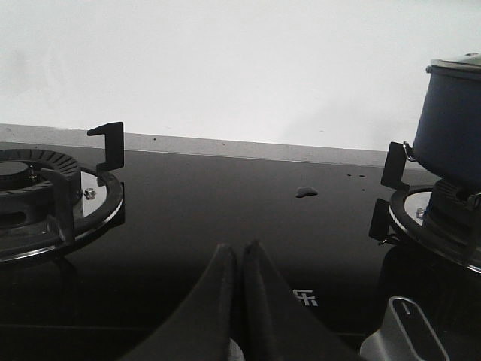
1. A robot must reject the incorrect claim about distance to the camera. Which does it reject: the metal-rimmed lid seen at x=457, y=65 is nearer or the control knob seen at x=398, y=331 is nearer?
The metal-rimmed lid is nearer.
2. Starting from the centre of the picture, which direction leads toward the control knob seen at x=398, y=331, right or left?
Right.
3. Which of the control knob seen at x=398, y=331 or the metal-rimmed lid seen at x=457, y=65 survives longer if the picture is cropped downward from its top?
The control knob.
